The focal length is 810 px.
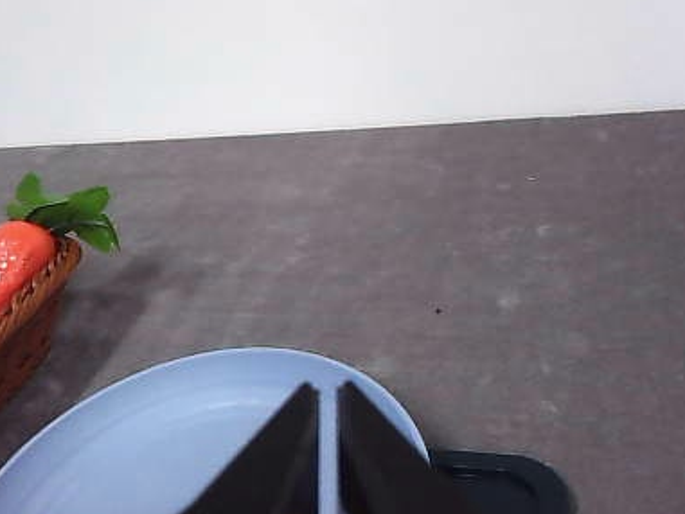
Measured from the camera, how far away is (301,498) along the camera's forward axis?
9.4 cm

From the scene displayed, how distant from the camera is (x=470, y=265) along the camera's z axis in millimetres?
516

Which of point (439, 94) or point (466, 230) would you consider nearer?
point (466, 230)

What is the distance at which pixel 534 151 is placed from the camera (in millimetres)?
643

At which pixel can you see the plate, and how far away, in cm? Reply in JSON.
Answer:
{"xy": [146, 448], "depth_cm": 40.1}

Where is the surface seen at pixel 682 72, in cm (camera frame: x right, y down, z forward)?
(27.0, -14.7, 64.7)

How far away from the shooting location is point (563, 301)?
0.47 m

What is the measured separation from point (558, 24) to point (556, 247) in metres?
0.23

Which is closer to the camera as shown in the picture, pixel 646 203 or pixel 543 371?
pixel 543 371

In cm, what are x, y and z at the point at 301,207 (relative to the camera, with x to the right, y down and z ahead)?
(-3.2, -3.8, 62.6)

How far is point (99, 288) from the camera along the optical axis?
22.46 inches

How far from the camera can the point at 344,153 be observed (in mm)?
705

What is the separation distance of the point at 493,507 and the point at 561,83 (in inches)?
17.07

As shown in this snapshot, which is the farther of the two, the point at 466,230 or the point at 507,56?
the point at 507,56

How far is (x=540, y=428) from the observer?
384 mm

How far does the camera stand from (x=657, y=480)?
0.35 m

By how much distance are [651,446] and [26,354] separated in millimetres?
336

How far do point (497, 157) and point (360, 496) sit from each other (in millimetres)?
576
